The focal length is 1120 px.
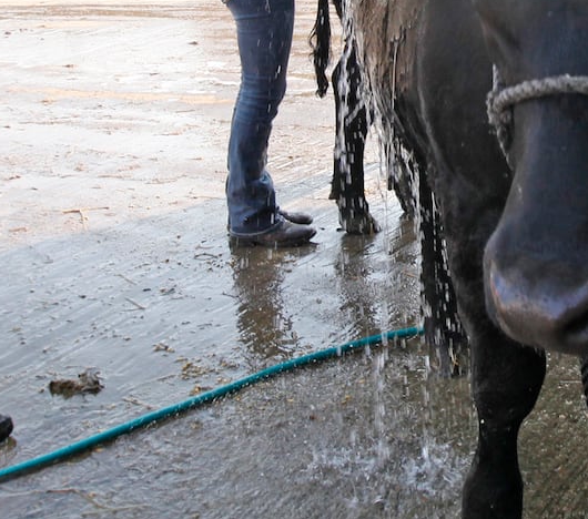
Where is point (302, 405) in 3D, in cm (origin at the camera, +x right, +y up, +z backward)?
(3, -44, -349)

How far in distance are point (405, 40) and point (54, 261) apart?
2391 mm

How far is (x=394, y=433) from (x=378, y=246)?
160cm

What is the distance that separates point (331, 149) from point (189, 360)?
8.63ft

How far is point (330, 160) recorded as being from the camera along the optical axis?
5983 mm

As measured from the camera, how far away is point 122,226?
16.6 ft

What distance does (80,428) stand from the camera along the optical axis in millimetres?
3394

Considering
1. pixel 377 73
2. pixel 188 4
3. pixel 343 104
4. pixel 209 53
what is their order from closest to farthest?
pixel 377 73
pixel 343 104
pixel 209 53
pixel 188 4

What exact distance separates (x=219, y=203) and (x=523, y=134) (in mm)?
3694

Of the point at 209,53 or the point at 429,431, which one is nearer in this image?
the point at 429,431

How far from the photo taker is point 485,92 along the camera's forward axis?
2.29 meters

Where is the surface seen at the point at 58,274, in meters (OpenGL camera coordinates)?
(-0.93, -0.06, -4.54)

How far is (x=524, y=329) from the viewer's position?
5.35ft

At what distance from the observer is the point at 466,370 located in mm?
3711

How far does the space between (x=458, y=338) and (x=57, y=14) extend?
929 centimetres

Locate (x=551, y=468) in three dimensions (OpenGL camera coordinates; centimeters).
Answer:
(70, -57, -307)

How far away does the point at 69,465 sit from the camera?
10.5 feet

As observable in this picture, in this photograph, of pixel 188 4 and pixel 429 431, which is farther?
pixel 188 4

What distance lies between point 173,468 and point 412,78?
1272mm

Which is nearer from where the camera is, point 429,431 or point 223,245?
point 429,431

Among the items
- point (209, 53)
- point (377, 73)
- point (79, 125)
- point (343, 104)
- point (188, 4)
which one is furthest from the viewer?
point (188, 4)

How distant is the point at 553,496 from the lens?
9.64 ft

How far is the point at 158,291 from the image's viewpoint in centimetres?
437
